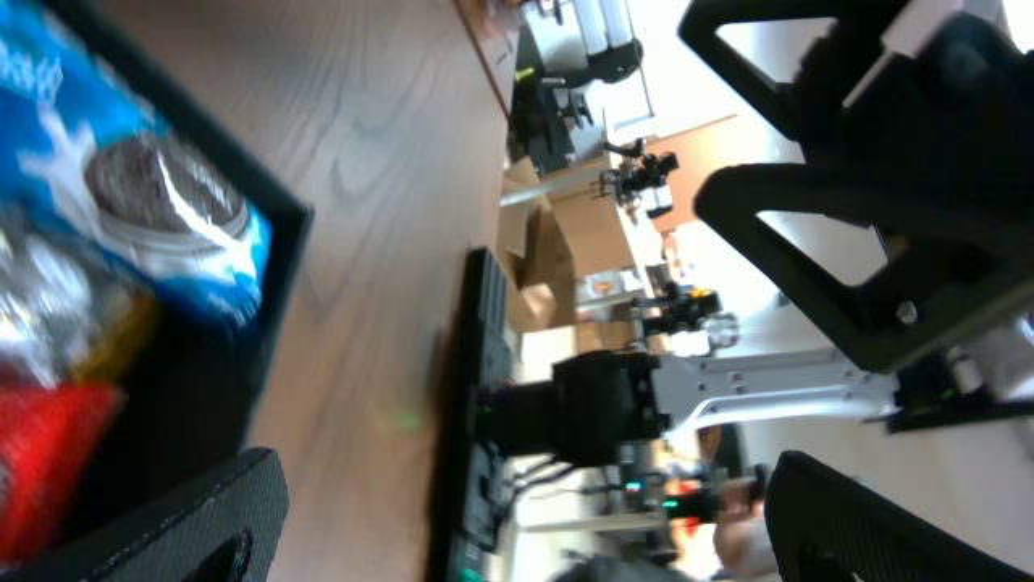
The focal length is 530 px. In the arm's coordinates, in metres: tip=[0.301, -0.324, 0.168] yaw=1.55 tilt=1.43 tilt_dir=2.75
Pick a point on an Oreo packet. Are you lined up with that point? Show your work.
Oreo packet: pixel (113, 183)
Spot straight below the gripper: (11, 552)
Gap right in the picture ~ -0.048 m (measured in the arm's xy plane; from this camera angle, the point appears right of the landing spot)
Gap up in the picture ~ 0.074 m
Picture right, in the arm's axes = (cos(yaw), sin(yaw)) = (cos(1.55), sin(1.55)) = (0.021, 1.000)
Picture up, in the arm's axes = (-sin(yaw), cos(yaw)) = (-1.000, 0.021)
Move = gap right * picture right + gap up * picture up = -0.048 * (0.021, 1.000) + 0.074 * (-1.000, 0.021) = (-0.075, -0.046) m
Target = tip + move = (0.301, -0.324) + (-0.075, -0.046) = (0.226, -0.370) m
Distance to move = sqrt((-0.075)**2 + (-0.046)**2) = 0.088 m
Lined up (within 0.02 m)? 0.088 >= 0.02, so no
